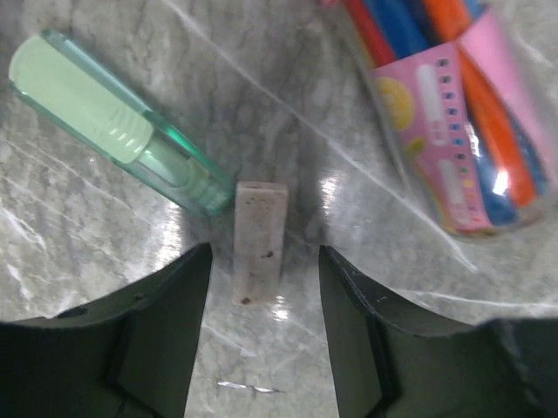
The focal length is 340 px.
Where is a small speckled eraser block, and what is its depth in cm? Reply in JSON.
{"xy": [262, 202], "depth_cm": 13.5}
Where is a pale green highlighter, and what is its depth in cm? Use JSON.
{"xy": [55, 76], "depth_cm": 11.2}
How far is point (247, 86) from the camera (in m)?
0.131
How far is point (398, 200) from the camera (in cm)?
15.1
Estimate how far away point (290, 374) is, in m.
0.181
